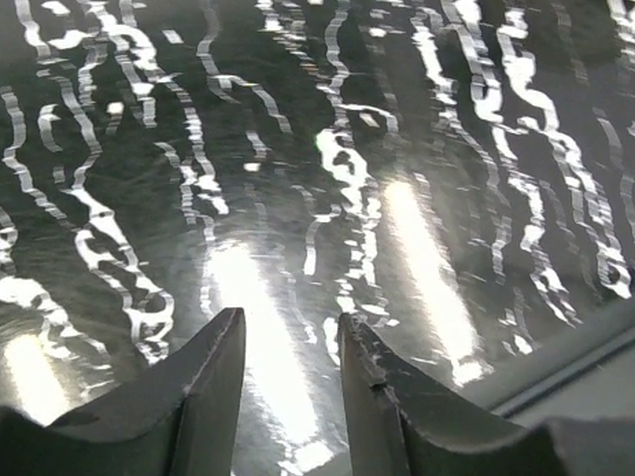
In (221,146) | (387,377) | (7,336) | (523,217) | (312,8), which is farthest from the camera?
(523,217)

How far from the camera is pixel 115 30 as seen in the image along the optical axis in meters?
0.326

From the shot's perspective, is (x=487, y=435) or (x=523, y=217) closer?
(x=487, y=435)

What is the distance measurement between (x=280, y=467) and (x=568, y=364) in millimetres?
235

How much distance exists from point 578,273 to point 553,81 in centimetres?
15.2

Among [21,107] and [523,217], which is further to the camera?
[523,217]

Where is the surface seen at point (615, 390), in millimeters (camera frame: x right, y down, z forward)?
(235, 120, 423)

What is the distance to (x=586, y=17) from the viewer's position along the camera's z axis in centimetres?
44.7

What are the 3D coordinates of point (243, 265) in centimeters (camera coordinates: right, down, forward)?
(-4.7, 1.8, 33.9)

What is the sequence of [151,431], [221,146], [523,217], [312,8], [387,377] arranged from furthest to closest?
[523,217]
[312,8]
[221,146]
[387,377]
[151,431]

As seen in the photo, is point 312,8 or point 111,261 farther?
point 312,8

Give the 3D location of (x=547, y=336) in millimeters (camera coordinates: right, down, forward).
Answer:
(175, 75, 408)

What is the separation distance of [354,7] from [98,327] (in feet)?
0.898

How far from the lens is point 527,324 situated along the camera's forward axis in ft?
1.324

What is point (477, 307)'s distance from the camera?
391mm

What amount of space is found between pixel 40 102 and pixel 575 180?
0.387 metres

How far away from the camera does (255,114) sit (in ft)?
1.149

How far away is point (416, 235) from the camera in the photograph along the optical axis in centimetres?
38.0

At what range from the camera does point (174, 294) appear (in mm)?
324

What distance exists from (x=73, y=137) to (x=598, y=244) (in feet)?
1.288

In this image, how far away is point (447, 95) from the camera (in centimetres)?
39.8

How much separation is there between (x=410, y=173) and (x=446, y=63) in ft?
0.293

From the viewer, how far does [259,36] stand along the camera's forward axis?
356 mm
